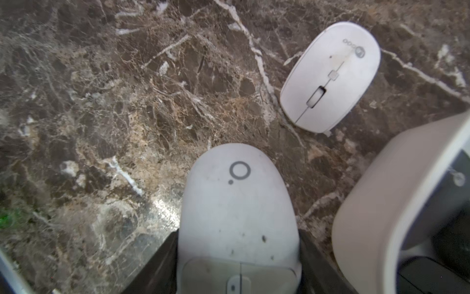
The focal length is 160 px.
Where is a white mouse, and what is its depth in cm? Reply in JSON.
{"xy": [332, 75], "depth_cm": 13.4}
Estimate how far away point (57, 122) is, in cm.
14.9
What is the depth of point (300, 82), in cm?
13.8
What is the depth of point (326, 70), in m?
0.13
